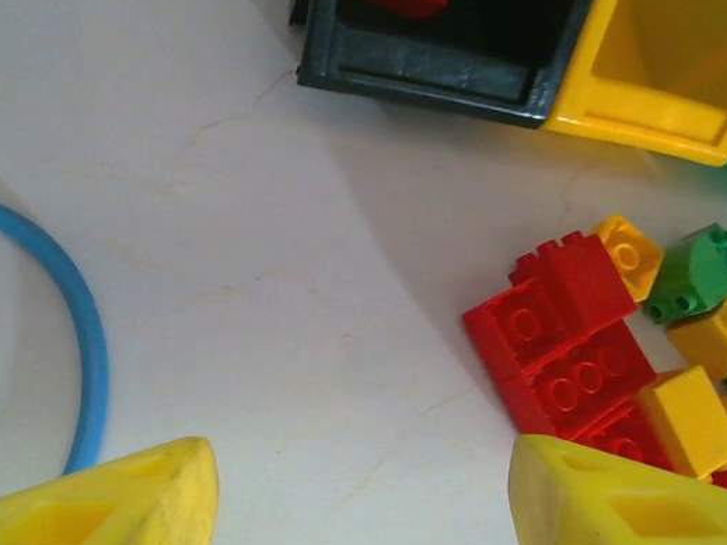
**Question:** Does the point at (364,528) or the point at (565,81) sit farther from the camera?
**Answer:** the point at (565,81)

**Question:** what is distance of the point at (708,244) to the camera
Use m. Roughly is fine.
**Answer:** approximately 0.27 m

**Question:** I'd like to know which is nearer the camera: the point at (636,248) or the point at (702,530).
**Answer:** the point at (702,530)

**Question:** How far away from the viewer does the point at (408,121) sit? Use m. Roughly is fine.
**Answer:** approximately 0.27 m

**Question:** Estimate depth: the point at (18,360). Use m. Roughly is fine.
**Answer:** approximately 0.18 m

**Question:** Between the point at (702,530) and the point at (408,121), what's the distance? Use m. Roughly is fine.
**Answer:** approximately 0.23 m

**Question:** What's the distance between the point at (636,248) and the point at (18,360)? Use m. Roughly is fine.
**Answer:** approximately 0.27 m

